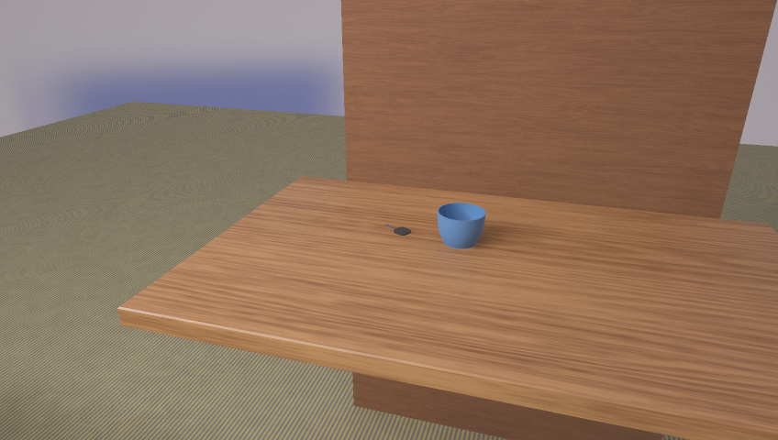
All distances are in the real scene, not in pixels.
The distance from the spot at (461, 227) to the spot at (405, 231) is 11.4 cm.
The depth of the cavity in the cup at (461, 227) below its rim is 5.0 cm.
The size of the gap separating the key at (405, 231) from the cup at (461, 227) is 5.4 cm.
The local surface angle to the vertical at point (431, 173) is 0 deg.
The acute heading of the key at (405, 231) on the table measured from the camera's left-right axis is 42 deg.
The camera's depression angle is 23 deg.
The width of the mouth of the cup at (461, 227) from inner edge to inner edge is 7.3 cm.
